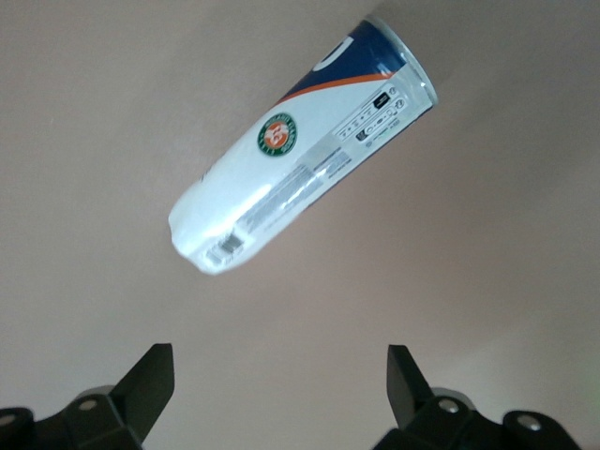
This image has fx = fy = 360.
What forward distance along the tool axis separates the fingertips from the can @ (369, 88)?
[A] 0.01m
[B] 0.02m
[C] 0.04m
[D] 0.07m
D
You're trying to reach the can @ (369, 88). Move left or right?
[A] right
[B] left
A
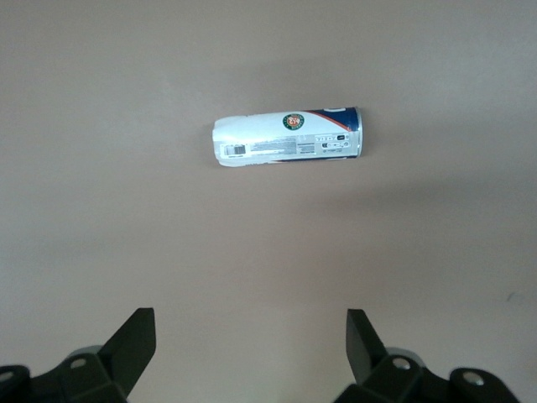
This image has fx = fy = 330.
What forward distance along the tool axis separates the fingertips from the can @ (321, 133)?
[A] 0.59m
[B] 0.30m
[C] 0.15m
[D] 0.08m
B
You're trying to reach the can @ (321, 133). Move left or right?
[A] right
[B] left
A
